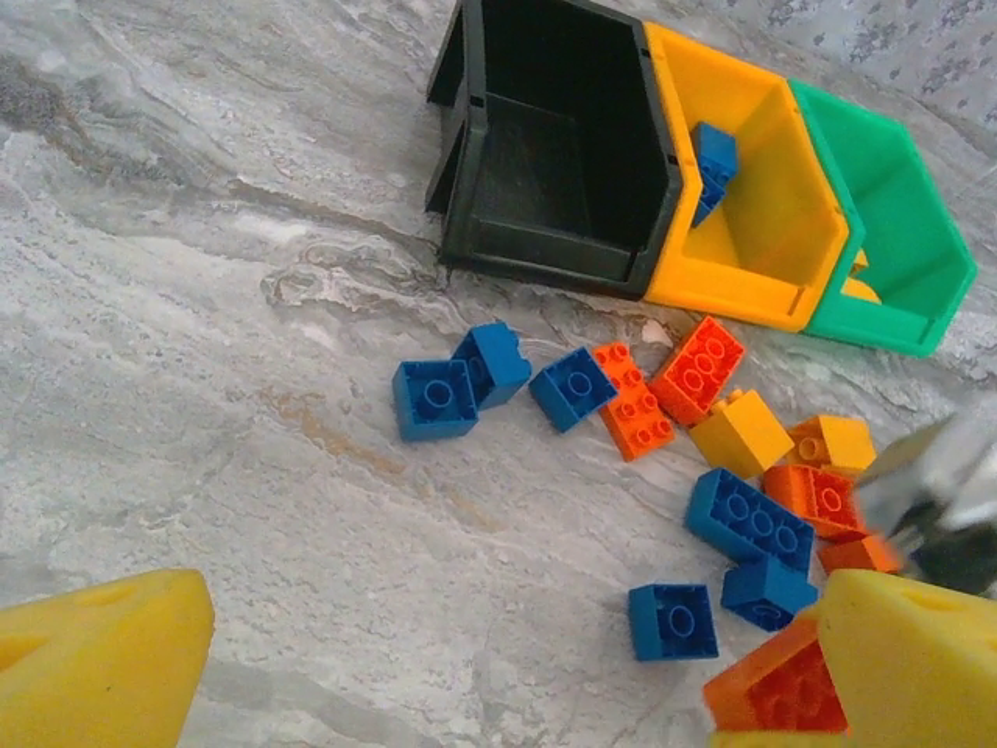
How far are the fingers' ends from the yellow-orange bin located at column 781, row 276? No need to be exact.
It measures 37 cm.
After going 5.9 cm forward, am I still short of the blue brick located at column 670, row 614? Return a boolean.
True
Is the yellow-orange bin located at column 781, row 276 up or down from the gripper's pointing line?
It's down.
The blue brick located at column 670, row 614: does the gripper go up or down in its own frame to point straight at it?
It's down in the gripper's frame.
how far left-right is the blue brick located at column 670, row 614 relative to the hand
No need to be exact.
About 7 cm to the right, I think.
